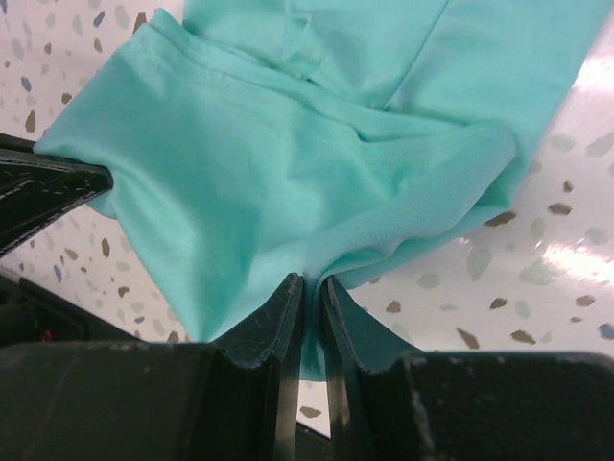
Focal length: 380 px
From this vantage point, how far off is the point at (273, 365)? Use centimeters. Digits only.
6.6
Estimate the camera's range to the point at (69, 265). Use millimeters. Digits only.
413
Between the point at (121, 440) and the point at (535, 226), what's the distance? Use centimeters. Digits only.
22.5
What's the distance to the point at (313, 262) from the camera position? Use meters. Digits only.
0.149
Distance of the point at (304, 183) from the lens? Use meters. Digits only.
0.227
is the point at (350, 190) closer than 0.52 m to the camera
yes
